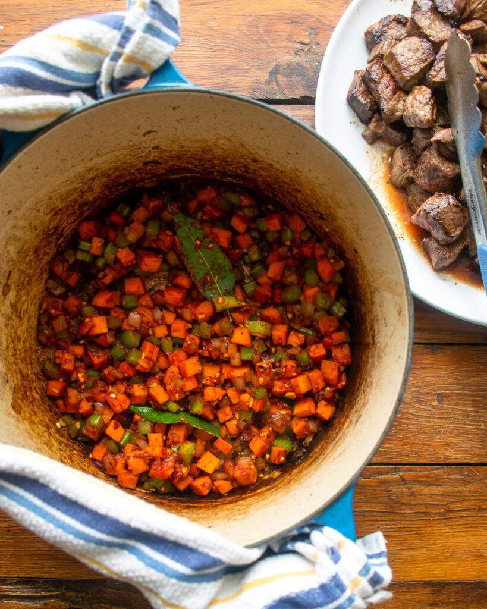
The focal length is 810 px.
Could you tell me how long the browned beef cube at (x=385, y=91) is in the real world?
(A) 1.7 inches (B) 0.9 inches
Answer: A
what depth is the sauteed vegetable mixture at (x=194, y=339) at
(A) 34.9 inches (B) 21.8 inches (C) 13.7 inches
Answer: B
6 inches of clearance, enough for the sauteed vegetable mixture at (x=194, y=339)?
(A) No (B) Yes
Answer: A
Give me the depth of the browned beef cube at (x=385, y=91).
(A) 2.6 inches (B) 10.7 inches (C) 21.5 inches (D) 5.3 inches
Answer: C
